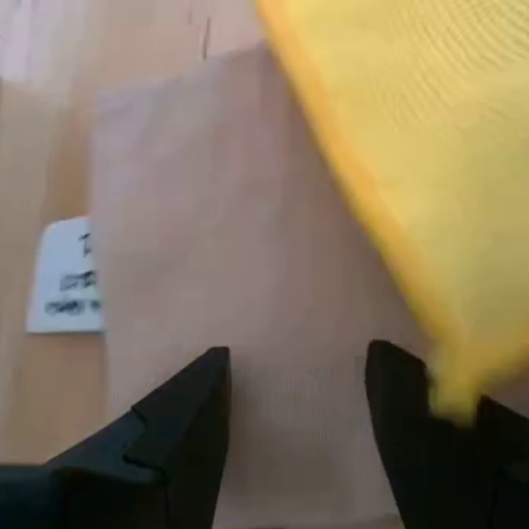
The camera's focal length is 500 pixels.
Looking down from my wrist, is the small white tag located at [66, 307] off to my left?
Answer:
yes
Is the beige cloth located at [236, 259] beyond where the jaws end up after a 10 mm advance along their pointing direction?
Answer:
yes
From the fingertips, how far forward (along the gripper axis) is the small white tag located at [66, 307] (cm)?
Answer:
3.9
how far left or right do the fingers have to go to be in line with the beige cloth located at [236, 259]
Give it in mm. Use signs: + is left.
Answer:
16
